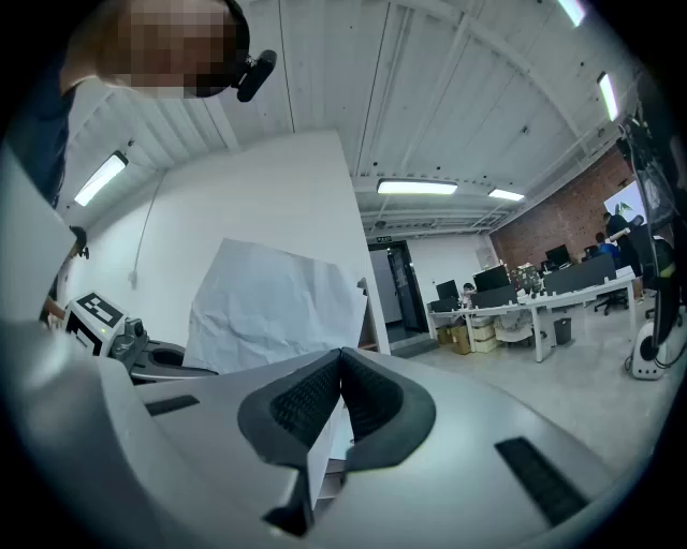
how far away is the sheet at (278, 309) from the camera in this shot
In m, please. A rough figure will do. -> 0.20 m, roughly.
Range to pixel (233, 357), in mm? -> I'd estimate 174 mm.
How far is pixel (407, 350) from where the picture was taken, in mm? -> 3163 mm, roughly.
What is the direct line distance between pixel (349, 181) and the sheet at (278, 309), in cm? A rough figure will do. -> approx 120 cm
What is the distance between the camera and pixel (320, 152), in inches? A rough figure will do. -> 48 in or so.
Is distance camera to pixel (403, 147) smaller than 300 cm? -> yes
